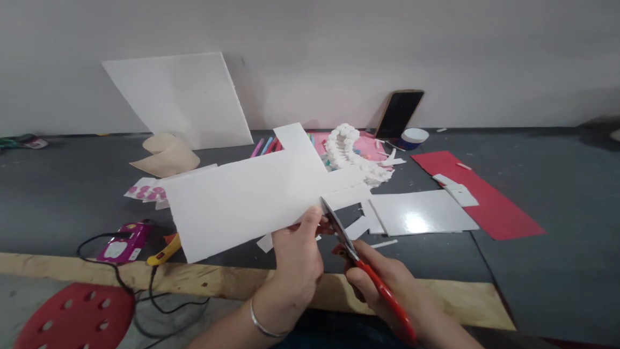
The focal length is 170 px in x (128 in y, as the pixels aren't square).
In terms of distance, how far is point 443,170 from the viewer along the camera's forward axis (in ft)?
1.661

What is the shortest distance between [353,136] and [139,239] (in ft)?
1.810

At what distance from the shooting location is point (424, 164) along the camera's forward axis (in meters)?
0.520

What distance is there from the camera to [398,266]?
0.727ft

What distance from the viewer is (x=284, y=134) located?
24.6 cm

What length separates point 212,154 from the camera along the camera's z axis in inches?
22.63

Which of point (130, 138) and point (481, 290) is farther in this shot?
point (130, 138)

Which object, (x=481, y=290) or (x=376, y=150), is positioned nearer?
(x=481, y=290)

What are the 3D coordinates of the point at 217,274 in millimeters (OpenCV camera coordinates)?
(-178, 257, 305)

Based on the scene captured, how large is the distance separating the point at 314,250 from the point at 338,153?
0.277 meters

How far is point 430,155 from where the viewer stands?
544mm

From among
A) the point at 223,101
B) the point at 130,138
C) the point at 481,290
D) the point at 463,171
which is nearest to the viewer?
the point at 481,290

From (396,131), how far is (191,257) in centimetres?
63.2

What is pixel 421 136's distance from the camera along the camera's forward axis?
1.727 feet

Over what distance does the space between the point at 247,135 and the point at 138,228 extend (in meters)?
0.413

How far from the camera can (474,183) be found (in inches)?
19.15

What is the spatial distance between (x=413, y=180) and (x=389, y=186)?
0.227 ft

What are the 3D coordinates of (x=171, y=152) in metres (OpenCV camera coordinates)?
(-0.348, -0.072, 0.390)

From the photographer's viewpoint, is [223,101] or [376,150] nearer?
[223,101]

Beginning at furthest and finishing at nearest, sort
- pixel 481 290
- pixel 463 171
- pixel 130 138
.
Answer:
pixel 130 138
pixel 463 171
pixel 481 290

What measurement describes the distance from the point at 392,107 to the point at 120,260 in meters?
0.784

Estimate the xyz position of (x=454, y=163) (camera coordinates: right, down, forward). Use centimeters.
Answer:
(37.7, -3.9, 52.8)

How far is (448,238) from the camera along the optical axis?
1.264ft
